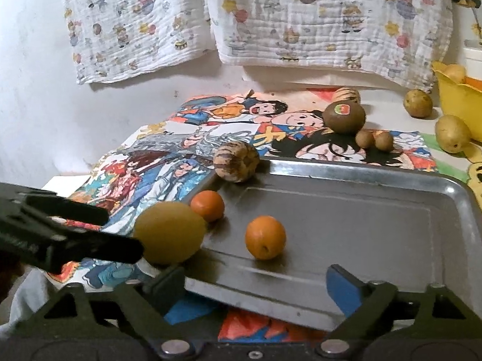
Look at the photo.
Prompt: Is the striped melon wider than what fits between fingers that open to 120 mm? Answer yes or no.
Response: No

Prompt: Which way must the sticker move to reach the striped melon, left or right?
Response: Left

Prompt: right or left: where does the metal tray located at (397, 214) have to go to get to the striped melon?
Response: Left

Prompt: Getting the large yellow pear to the sticker means moving it which way on screen, right or left?
Response: Right

Prompt: In screen terms, is the striped melon up or down from the large yellow pear?
Response: Up

Prompt: With the metal tray located at (397, 214) as the fixed target, is the sticker moved down or up in the image?
Response: Down

